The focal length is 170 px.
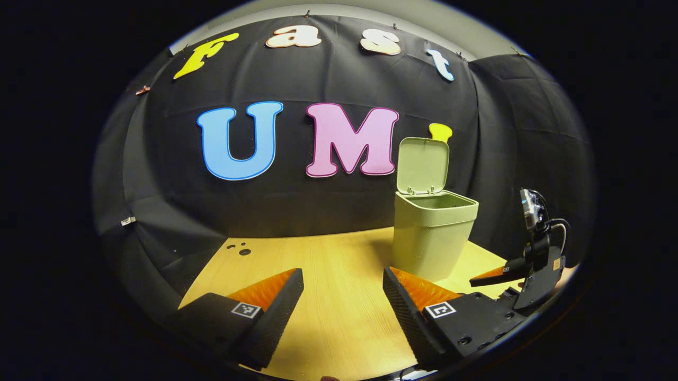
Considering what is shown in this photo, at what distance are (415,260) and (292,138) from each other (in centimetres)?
56.0

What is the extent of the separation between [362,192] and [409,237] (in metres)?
0.312

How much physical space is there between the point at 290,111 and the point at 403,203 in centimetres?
48.3

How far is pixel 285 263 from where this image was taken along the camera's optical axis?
0.539m

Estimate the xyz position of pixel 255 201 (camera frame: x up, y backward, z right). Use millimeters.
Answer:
(-27, -593, -321)

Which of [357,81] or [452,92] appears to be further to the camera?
[452,92]

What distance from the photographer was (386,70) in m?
0.499

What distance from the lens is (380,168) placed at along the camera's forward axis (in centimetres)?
63.9

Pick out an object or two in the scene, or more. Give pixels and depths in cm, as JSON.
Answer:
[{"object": "pale green garbage bin", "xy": [433, 233], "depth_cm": 34.5}, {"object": "wooden desktop", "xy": [328, 296], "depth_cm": 38.8}]

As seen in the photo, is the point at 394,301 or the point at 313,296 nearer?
the point at 394,301

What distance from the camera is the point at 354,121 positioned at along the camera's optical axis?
550 mm

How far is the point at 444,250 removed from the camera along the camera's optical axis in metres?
0.362

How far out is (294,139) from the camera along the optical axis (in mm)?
530

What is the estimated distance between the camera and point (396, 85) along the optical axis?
0.544 m

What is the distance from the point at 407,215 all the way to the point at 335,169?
12.35 inches

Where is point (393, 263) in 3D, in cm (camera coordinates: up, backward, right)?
(-26.6, -52.3, 18.8)

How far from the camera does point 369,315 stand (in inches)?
12.25
